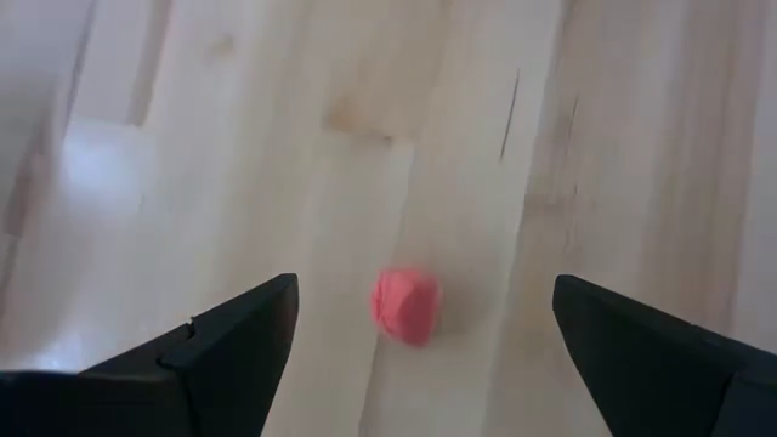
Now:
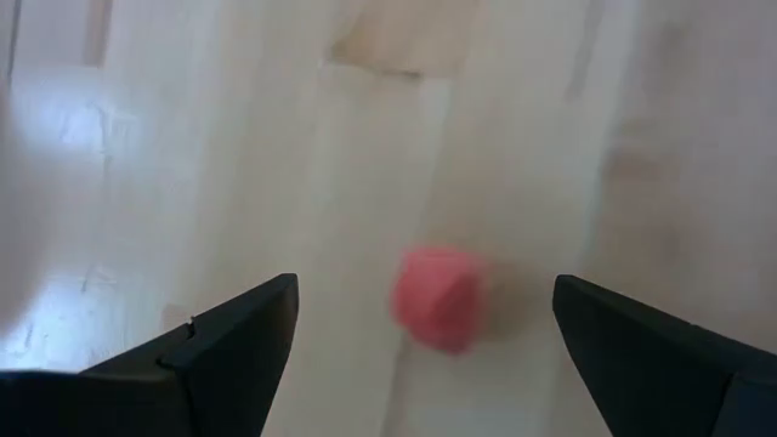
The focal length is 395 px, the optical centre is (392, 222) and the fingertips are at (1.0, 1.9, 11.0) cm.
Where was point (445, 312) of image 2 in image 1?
[410, 315]
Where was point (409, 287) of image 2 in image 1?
[381, 294]
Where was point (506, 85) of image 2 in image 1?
[455, 147]
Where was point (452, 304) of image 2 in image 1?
[415, 308]
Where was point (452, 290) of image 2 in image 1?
[414, 298]
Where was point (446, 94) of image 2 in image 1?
[411, 153]
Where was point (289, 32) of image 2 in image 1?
[293, 103]
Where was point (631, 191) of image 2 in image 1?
[546, 227]
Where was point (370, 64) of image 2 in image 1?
[355, 130]
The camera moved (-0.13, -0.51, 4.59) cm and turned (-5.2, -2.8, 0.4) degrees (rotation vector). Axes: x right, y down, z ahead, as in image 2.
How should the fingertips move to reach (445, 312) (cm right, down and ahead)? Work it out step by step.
Match in image 1: (410, 315)
Lens distortion: small
Without the rotation = (410, 315) rotated by (5.2, 2.8, -0.4) degrees = (429, 278)
Shift in y = 278 - 312 = -34 px
Pixels from centre = 278 - 222 = 56 px
Depth = (focal length * move down - pixels from centre * move ahead) / shift = (395 * (-0.51) - 56 * 4.59) / (-34) = (-201.45 - 257.04) / (-34) = -458.49 / (-34) = 13.5 cm
Right of the camera = (x - centre x) * depth / focal length = (445 - 392) * 13.5 / 395 = 1.8 cm
Down from the camera = (y - centre y) * depth / focal length = (312 - 222) * 13.5 / 395 = 3.1 cm
From the fingertips = (right, down, depth) - fingertips = (1.8, 3.1, 13.5) - (1.0, 1.9, 11.0) = (0.8, 1.2, 2.5) cm
Between the fingers? no
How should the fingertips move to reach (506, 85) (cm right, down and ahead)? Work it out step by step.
Match in image 1: (455, 147)
Lens distortion: small
Without the rotation = (455, 147) rotated by (5.2, 2.8, -0.4) degrees = (476, 108)
Shift in x = 476 - 506 = -30 px
Pixels from centre = 476 - 392 = 84 px
Depth = (focal length * move right - pixels from centre * move ahead) / shift = (395 * (-0.13) - 84 * 4.59) / (-30) = (-51.35 - 385.56) / (-30) = -436.91 / (-30) = 14.6 cm
Right of the camera = (x - centre x) * depth / focal length = (506 - 392) * 14.6 / 395 = 4.2 cm
Down from the camera = (y - centre y) * depth / focal length = (85 - 222) * 14.6 / 395 = -5.1 cm
From the fingertips = (right, down, depth) - fingertips = (4.2, -5.1, 14.6) - (1.0, 1.9, 11.0) = (3.2, -7.0, 3.6) cm
Between the fingers? no
